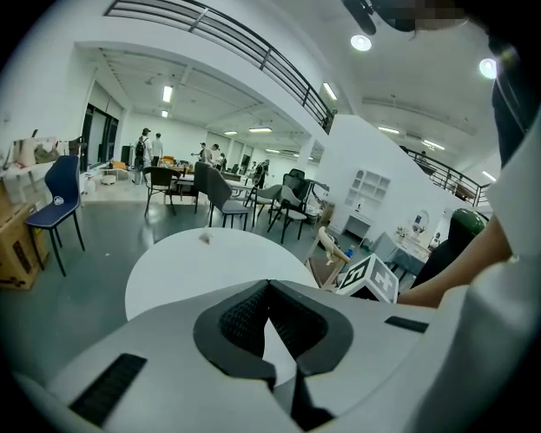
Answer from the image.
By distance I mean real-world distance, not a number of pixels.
Question: Now find how far the spot at (338, 232) is from the spot at (350, 168). Use a full sentence.
Answer: Going straight from the spot at (350, 168) to the spot at (338, 232) covers 196 centimetres.

Question: Range to the spot at (267, 223)? Use a full sentence.
Answer: In camera coordinates, the spot at (267, 223) has a depth of 255 centimetres.

Question: Distance from camera: which is greater, the spot at (332, 153) or the spot at (233, 231)? Use a full sentence.
Answer: Of the spot at (332, 153) and the spot at (233, 231), the more remote from the camera is the spot at (332, 153).

Question: What's the depth of the spot at (227, 140) in this frame? Use a full sentence.
Answer: In camera coordinates, the spot at (227, 140) has a depth of 493 centimetres.

